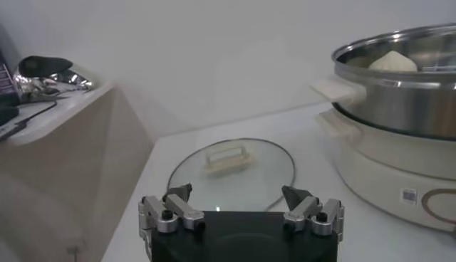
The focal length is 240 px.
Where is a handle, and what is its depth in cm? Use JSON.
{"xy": [339, 90], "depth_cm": 30.8}
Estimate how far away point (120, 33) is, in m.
0.623
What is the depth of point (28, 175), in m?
0.806
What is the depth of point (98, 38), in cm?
62.6
